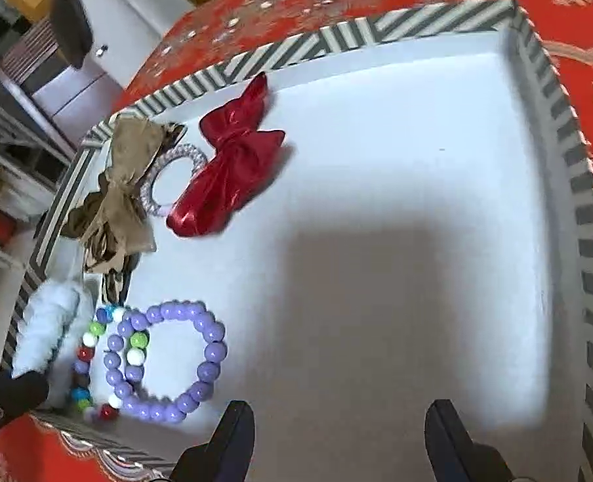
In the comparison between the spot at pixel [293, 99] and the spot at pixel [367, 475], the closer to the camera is the spot at pixel [367, 475].
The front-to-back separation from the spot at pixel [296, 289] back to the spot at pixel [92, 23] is 48.0 centimeters.
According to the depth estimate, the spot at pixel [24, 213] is 241.9 centimeters from the camera.
